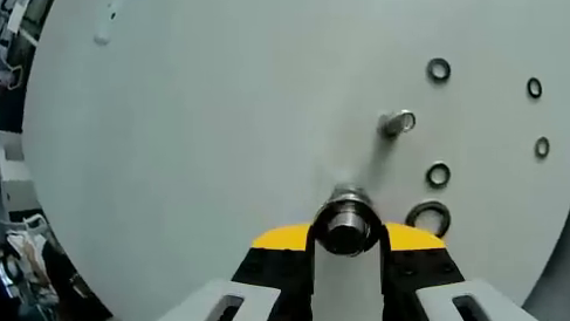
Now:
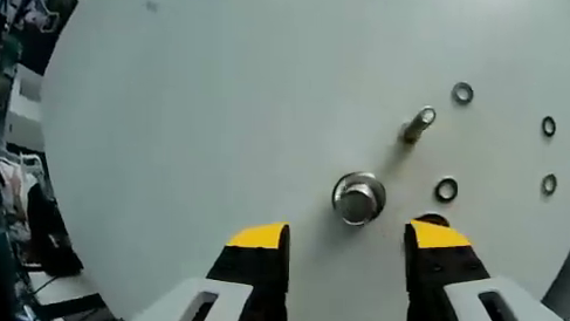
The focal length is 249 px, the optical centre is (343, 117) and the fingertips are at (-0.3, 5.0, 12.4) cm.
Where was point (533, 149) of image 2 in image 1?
[520, 114]
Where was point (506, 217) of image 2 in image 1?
[502, 188]
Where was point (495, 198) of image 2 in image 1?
[489, 172]
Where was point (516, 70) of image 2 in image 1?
[491, 34]
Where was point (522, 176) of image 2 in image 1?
[513, 144]
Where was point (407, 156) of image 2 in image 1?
[392, 150]
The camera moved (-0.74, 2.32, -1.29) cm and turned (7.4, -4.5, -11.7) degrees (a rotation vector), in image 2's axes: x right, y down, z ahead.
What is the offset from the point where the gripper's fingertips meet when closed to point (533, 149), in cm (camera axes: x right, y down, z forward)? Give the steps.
In image 1: (520, 114)
Lens distortion: large, but it mostly cancels out here
With the camera's turn undone = (520, 114) rotated by (-7.4, 4.5, 11.7) degrees = (548, 188)
Shift in y = 188 - 149 = 39 px
Pixels from centre = 188 - 117 = 71 px
Depth = (focal length · move down - pixels from centre · move ahead) / shift = (249 · 2.32 - 71 · (-1.29)) / 39 = (577.68 - (-91.59)) / 39 = 669.27 / 39 = 17.2 cm
Right of the camera ≈ 16.7 cm
Down from the camera ≈ 2.8 cm
From the fingertips = (right, down, depth) - fingertips = (16.7, 2.8, 17.2) - (-0.3, 5.0, 12.4) = (17.0, -2.2, 4.8) cm
Between the fingers? no
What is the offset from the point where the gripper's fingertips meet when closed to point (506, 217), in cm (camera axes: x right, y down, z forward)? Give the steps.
In image 1: (502, 188)
Lens distortion: large, but it mostly cancels out here
With the camera's turn undone = (502, 188) rotated by (-7.4, 4.5, 11.7) degrees = (518, 267)
Shift in y = 267 - 217 = 50 px
Pixels from centre = 267 - 117 = 150 px
Depth = (focal length · move down - pixels from centre · move ahead) / shift = (249 · 2.32 - 150 · (-1.29)) / 50 = (577.68 - (-193.5)) / 50 = 771.18 / 50 = 15.4 cm
Right of the camera ≈ 12.8 cm
Down from the camera ≈ 7.9 cm
From the fingertips = (right, down, depth) - fingertips = (12.8, 7.9, 15.4) - (-0.3, 5.0, 12.4) = (13.1, 2.9, 3.0) cm
Between the fingers? no
